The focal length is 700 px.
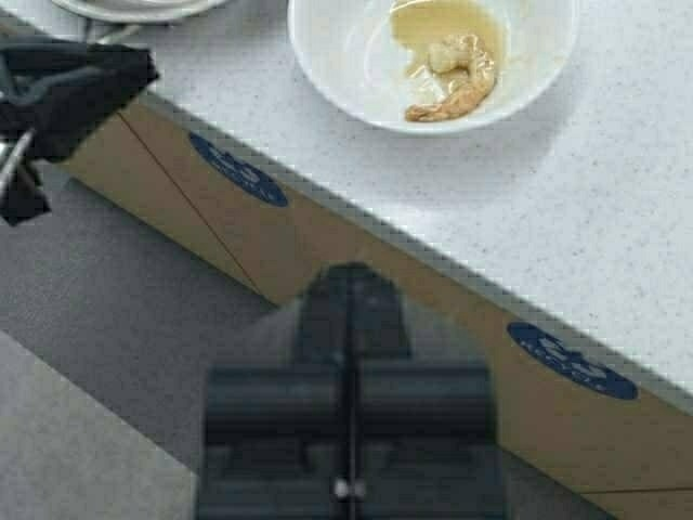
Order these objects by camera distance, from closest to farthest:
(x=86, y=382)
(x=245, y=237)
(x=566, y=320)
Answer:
(x=566, y=320) < (x=245, y=237) < (x=86, y=382)

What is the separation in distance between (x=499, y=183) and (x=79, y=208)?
1.180 metres

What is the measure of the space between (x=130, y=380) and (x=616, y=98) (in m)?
1.081

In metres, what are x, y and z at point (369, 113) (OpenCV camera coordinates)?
(-0.003, -0.065, 0.346)

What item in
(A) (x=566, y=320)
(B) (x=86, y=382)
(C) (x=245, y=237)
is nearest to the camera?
(A) (x=566, y=320)

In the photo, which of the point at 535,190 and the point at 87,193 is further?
the point at 87,193

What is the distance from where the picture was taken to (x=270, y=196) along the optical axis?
1.784 feet

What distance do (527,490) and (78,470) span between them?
760mm

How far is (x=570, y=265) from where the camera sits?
0.342 metres

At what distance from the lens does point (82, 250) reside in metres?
1.321

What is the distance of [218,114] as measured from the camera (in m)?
0.395

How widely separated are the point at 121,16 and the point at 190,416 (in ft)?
3.078

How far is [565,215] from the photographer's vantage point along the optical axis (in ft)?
1.148

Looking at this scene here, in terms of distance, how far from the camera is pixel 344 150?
37.8cm

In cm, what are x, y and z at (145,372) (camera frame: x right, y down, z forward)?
(-41.0, 23.0, 123.5)

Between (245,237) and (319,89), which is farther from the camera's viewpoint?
(245,237)

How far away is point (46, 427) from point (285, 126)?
1062mm

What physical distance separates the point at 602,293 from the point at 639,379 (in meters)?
0.050

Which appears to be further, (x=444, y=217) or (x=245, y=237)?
(x=245, y=237)

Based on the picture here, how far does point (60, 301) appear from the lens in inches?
50.92

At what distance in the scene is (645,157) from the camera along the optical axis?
355 millimetres

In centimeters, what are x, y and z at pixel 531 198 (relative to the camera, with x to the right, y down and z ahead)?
(7.9, -2.3, 35.5)

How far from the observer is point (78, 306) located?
1.287 metres
